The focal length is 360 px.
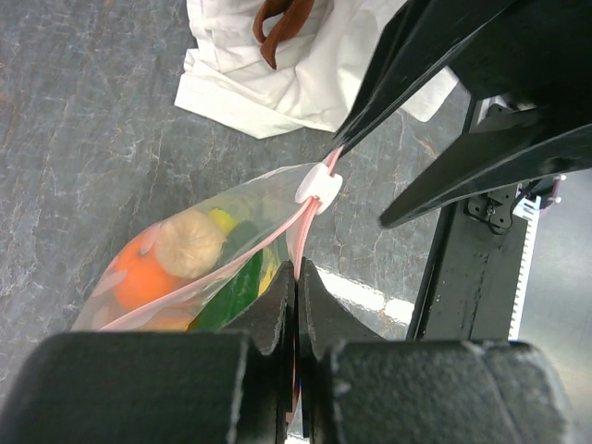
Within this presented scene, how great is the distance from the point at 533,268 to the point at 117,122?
59.4 cm

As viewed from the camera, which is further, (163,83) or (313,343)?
(163,83)

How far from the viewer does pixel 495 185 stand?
0.479ft

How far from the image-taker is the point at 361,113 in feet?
0.494

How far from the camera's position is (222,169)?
458 mm

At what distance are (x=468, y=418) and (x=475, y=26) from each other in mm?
122

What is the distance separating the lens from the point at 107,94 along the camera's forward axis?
455mm

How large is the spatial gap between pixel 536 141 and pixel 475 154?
0.028m

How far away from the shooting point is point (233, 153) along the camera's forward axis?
46.7 centimetres

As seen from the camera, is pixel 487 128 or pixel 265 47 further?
pixel 265 47

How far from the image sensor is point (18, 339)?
36.7 centimetres

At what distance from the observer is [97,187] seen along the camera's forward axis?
42.3 cm

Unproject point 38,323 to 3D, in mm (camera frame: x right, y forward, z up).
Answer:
(-275, 374, -105)

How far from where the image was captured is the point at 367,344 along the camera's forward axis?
0.111 feet

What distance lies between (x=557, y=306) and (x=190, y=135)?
552 mm

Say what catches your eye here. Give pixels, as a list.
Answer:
- pink zipper (298,242)
- white slider (319,185)

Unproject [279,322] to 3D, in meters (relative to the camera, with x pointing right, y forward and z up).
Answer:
(-0.005, 0.084, -0.023)
